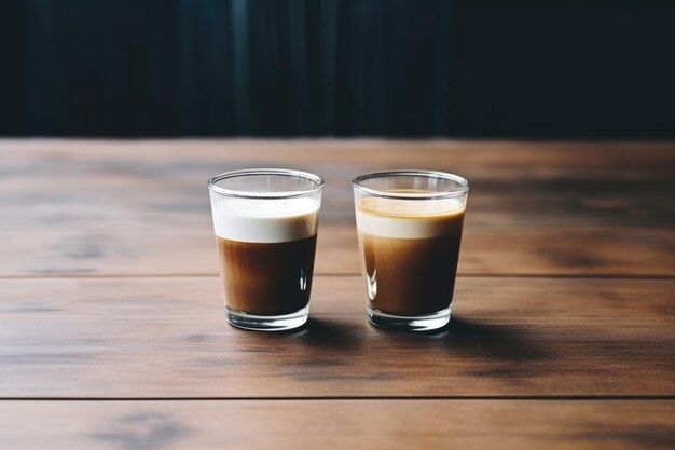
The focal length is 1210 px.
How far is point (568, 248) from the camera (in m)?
0.85
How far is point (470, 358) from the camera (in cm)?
64.7
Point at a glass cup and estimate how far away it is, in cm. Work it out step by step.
Location: (266, 244)
Edge pixels: (264, 168), (266, 330)
Size in pixels = sqrt((266 - 264)^2 + (330 - 168)^2) = 162 px
True size ≈ 9.1 cm
Distance = focal length * true size / size in pixels = 1210 * 9.1 / 162 = 68.0 cm
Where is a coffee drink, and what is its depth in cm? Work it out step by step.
Location: (409, 251)
Edge pixels: (408, 190), (411, 315)
Size in pixels = sqrt((411 - 408)^2 + (315 - 190)^2) = 125 px
True size ≈ 7.0 cm
Distance = focal length * true size / size in pixels = 1210 * 7.0 / 125 = 67.8 cm
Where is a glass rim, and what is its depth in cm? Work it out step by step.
Location: (412, 174)
Edge pixels: (352, 182), (468, 186)
Size in pixels = sqrt((468 - 352)^2 + (186 - 182)^2) = 116 px
True size ≈ 6.6 cm
Distance = focal length * true size / size in pixels = 1210 * 6.6 / 116 = 68.8 cm
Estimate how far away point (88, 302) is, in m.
0.72
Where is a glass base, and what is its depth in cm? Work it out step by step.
Location: (409, 321)
Edge pixels: (368, 319), (449, 321)
Size in pixels = sqrt((449 - 368)^2 + (321 - 319)^2) = 81 px
True size ≈ 4.6 cm
Distance = focal length * true size / size in pixels = 1210 * 4.6 / 81 = 68.7 cm
